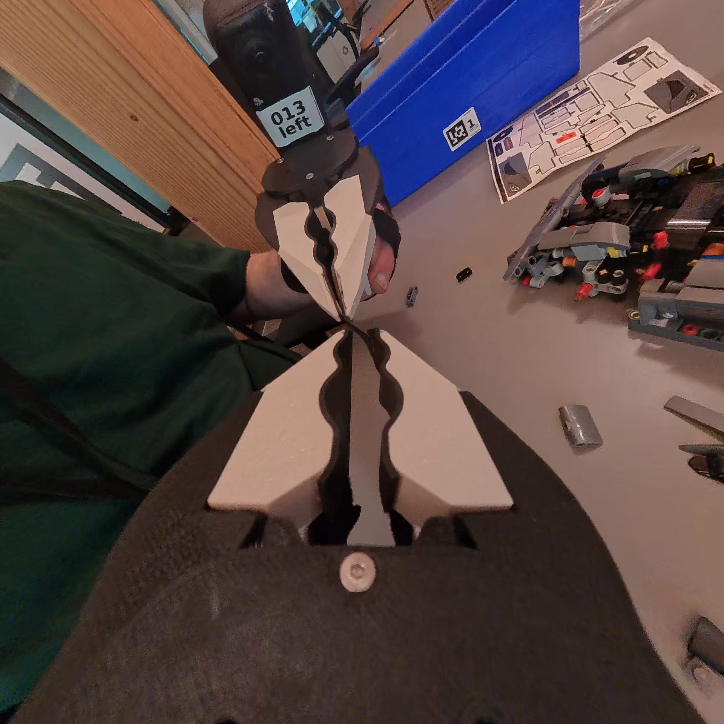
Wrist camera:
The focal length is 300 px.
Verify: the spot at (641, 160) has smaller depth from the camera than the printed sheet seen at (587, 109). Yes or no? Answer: yes
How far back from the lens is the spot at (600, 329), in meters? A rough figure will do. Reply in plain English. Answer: The distance from the camera to the spot at (600, 329) is 0.20m.
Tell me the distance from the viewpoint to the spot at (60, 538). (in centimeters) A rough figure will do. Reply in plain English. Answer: From the lens, the spot at (60, 538) is about 19cm away.
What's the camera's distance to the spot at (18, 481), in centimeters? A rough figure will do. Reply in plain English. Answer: Seen from the camera, the spot at (18, 481) lies at a depth of 18cm.
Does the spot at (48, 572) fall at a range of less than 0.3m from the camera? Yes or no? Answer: yes
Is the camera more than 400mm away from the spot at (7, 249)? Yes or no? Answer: no
